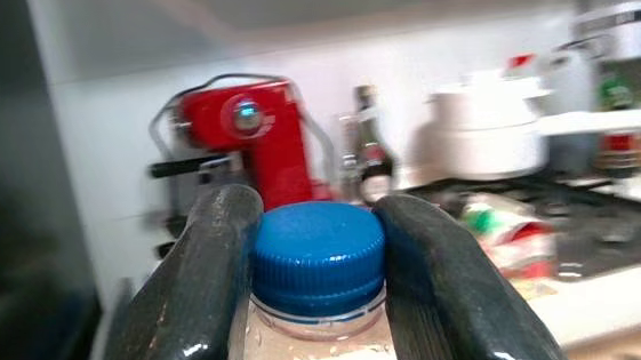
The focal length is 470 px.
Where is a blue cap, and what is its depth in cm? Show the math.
Position in the image: (319, 249)
Opposite edges: (255, 257), (383, 261)
Apparent size = sqrt((383 - 255)^2 + (261 - 257)^2) = 128 px
True size ≈ 2.4 cm
Depth = focal length * true size / apparent size = 470 * 2.4 / 128 = 8.8 cm
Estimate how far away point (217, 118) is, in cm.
71.4
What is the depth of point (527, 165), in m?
0.805
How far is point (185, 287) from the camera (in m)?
0.063
